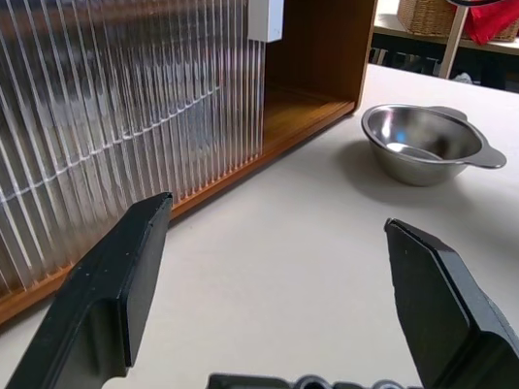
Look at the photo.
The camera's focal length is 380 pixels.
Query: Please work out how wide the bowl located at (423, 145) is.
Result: 108 millimetres.
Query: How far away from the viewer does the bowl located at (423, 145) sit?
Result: 419 millimetres.
